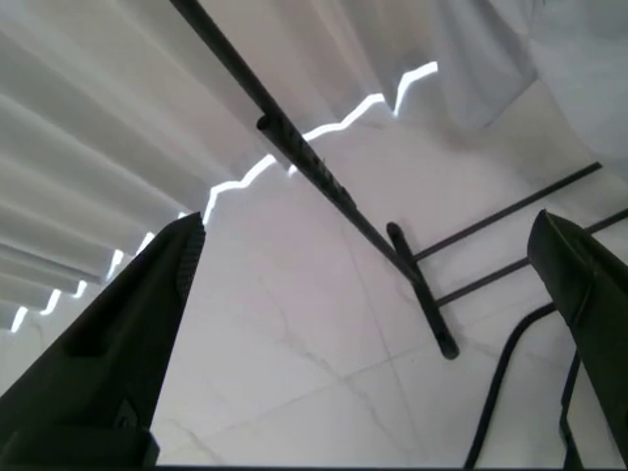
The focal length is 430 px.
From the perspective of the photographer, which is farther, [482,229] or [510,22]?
[482,229]

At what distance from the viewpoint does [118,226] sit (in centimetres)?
156.8

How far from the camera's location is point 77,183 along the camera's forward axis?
1352 millimetres

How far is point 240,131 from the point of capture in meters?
1.397

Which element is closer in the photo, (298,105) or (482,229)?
(482,229)

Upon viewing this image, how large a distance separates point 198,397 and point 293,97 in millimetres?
988

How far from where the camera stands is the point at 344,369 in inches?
45.24

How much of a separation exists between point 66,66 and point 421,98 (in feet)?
3.367

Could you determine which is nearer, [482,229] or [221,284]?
[482,229]

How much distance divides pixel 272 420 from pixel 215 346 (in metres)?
0.314

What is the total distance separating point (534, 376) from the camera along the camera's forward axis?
94.7 cm

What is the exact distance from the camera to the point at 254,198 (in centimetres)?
154.0

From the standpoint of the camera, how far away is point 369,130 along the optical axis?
4.709 ft

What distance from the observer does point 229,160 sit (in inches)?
60.09

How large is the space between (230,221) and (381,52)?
0.760 metres

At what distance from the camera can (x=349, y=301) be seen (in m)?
1.224

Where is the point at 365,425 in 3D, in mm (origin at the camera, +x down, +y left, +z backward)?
(483, -132, -1066)

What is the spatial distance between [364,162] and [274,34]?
47.4cm

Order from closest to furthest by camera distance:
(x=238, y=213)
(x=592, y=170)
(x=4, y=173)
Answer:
(x=592, y=170) < (x=4, y=173) < (x=238, y=213)

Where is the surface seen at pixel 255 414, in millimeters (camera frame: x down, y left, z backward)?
(503, 163, -1198)

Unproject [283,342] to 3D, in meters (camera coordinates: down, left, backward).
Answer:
(0.316, 0.089, -1.261)

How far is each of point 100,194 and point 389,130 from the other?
97.3 cm

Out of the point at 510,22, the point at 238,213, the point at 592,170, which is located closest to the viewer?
the point at 510,22
